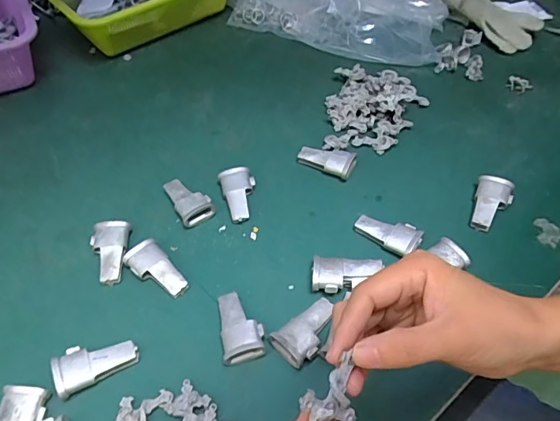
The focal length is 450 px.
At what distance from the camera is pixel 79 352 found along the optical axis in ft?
1.23

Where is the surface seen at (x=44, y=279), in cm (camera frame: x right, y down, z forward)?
(-22.5, 6.6, 43.1)

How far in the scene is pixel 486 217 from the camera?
0.46 m

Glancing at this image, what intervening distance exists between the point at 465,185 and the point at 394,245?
130mm

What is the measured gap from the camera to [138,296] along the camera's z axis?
0.42 m

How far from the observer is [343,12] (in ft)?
2.27

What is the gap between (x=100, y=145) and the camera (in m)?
0.55

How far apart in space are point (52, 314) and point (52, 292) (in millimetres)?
23

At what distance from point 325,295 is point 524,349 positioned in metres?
0.20

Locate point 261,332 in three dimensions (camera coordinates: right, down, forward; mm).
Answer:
(-16, 103, 382)

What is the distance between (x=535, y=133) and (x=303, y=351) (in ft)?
1.31

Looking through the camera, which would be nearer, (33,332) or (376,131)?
(33,332)

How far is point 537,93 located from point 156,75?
516mm

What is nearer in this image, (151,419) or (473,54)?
(151,419)

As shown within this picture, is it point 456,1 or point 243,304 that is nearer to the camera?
point 243,304

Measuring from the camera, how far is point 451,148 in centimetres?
53.8

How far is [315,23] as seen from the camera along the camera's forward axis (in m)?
0.69

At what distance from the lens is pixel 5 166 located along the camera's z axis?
1.725ft

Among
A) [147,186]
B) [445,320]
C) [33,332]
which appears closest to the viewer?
[445,320]

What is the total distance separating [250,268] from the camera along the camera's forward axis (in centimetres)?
43.9

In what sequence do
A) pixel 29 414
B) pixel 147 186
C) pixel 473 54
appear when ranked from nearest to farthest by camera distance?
pixel 29 414 < pixel 147 186 < pixel 473 54

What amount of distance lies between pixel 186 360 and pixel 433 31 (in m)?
0.60

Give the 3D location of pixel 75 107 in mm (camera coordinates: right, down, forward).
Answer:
(-267, -135, 590)
